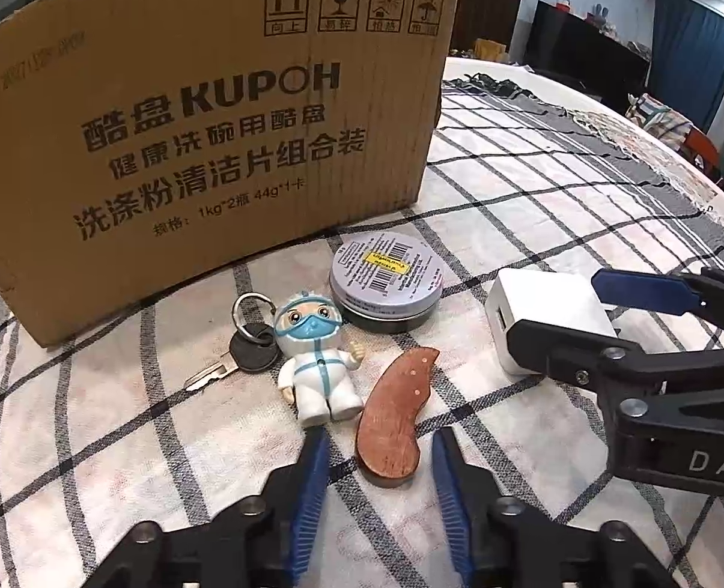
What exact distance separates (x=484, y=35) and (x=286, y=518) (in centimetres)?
319.8

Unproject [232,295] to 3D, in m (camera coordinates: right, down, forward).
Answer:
(-0.061, 0.000, 0.169)

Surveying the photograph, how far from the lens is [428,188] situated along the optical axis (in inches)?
9.61

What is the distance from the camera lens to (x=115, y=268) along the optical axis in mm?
139

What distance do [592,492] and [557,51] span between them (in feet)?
12.39

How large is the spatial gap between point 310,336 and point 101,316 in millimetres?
112

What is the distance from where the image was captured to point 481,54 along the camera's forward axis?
218.5 centimetres

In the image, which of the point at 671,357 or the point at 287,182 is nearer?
the point at 671,357

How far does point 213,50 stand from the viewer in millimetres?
104

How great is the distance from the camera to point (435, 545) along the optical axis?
3.90 inches

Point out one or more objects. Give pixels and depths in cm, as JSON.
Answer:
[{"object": "masked figurine keychain", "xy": [315, 357], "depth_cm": 12.7}, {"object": "round tin", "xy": [386, 281], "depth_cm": 15.3}, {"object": "cardboard box", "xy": [192, 134], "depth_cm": 12.3}, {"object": "key", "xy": [231, 363], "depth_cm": 14.2}]

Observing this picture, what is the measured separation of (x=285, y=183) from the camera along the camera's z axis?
16.4 centimetres

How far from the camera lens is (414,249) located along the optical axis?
0.551ft

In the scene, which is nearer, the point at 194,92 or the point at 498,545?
the point at 498,545

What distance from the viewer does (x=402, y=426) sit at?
0.12 metres

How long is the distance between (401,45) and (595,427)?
189mm

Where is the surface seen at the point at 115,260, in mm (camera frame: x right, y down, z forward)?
(-108, -18, 136)

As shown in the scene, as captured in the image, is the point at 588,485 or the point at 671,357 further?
the point at 588,485
